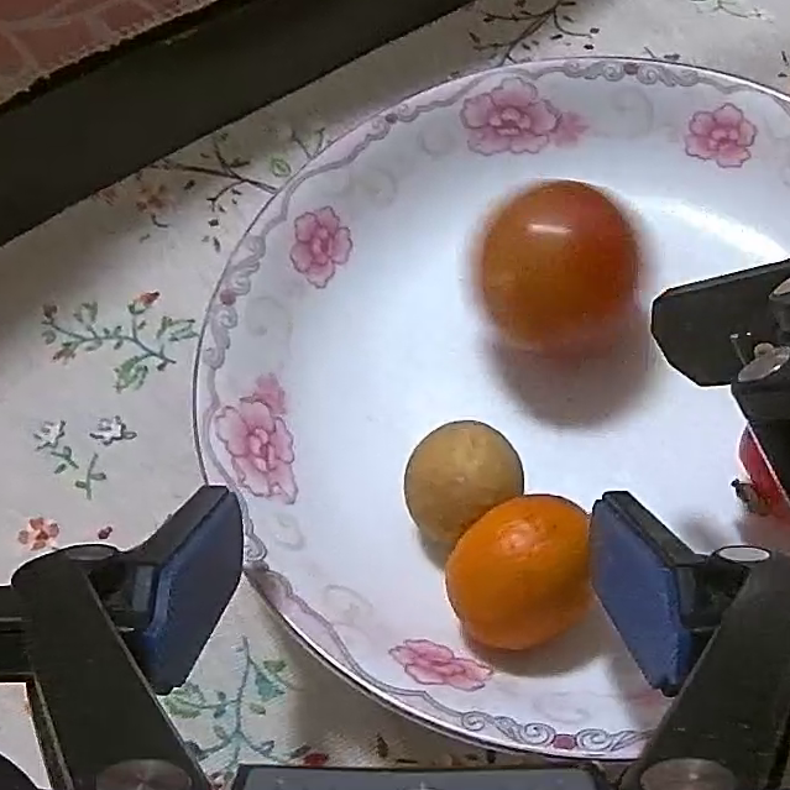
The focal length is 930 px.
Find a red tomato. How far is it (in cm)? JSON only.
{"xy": [558, 250], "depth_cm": 19.7}
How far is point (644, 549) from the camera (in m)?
0.116
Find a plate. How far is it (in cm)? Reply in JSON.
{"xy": [345, 339], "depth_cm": 22.8}
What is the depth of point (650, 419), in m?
0.209
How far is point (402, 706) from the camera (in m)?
0.149
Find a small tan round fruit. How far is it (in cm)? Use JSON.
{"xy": [461, 467], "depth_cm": 18.4}
